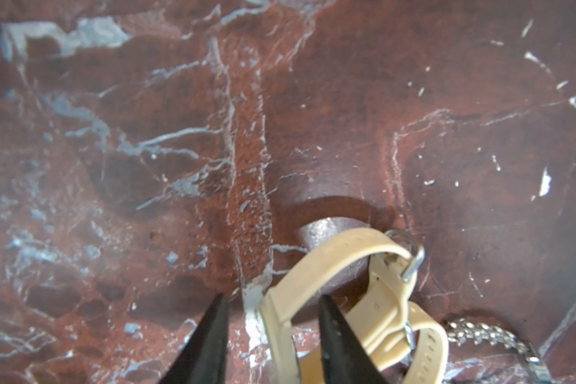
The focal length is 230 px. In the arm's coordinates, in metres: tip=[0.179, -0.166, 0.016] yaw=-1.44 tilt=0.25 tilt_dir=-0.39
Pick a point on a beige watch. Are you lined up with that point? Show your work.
Beige watch: at (381, 326)
Where the gripper would land: (275, 307)
Offset right in the picture ≈ 0.041 m
Offset up in the picture ≈ -0.002 m
Picture right, in the arm's axes = (cos(yaw), sin(yaw)) = (cos(-1.44), sin(-1.44)) = (0.130, -0.991)
Picture up, in the arm's axes = (-sin(yaw), cos(yaw)) = (0.991, 0.130)
Move = offset right * picture right + offset up * picture up = 0.041 * (0.130, -0.991) + (-0.002) * (0.991, 0.130) = (0.003, -0.041) m
Goal = tip + move = (0.179, -0.166) + (0.003, -0.041) = (0.182, -0.207) m
Distance to move = sqrt(0.003^2 + (-0.041)^2) = 0.041 m
Lined up (within 0.02 m)? 0.041 >= 0.02, so no
